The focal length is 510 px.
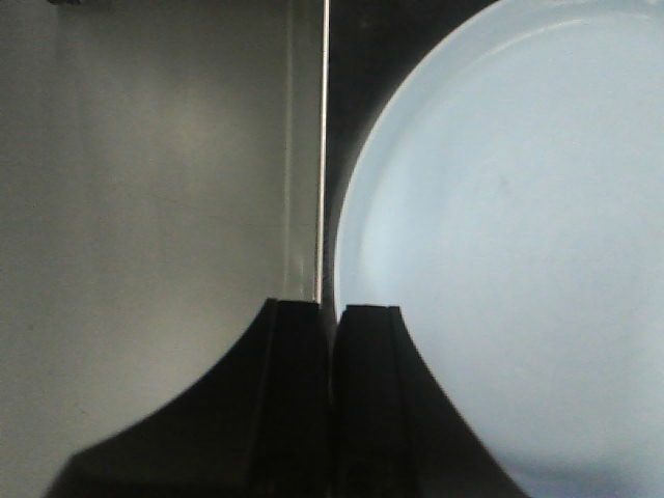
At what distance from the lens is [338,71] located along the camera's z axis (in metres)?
0.193

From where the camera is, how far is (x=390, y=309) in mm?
105

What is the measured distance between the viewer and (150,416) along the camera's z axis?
0.069 metres

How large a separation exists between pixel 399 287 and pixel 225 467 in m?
0.135

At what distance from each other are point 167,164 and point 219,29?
25.7 cm

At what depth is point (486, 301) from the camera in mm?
189

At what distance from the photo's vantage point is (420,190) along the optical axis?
191 millimetres

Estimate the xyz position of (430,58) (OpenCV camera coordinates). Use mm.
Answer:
(39, -60, 182)

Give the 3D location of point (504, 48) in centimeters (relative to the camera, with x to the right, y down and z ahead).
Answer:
(6.7, -6.6, 18.9)

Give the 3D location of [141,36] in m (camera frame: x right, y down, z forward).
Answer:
(-0.317, -0.337, 0.911)

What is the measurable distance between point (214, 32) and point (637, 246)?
0.860m

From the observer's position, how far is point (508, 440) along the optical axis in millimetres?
187

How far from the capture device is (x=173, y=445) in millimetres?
63

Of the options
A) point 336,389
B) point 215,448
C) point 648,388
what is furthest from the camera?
point 648,388

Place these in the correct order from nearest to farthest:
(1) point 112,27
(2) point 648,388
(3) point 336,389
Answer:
(3) point 336,389, (2) point 648,388, (1) point 112,27

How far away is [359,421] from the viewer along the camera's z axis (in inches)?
2.99

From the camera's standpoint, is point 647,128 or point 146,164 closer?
point 647,128

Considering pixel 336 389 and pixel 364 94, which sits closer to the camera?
pixel 336 389

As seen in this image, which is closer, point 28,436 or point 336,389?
point 336,389

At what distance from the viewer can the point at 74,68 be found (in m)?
0.913

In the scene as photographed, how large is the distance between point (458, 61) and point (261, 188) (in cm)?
76.3

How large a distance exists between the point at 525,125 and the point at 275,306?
13.3 cm

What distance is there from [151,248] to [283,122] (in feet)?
1.086
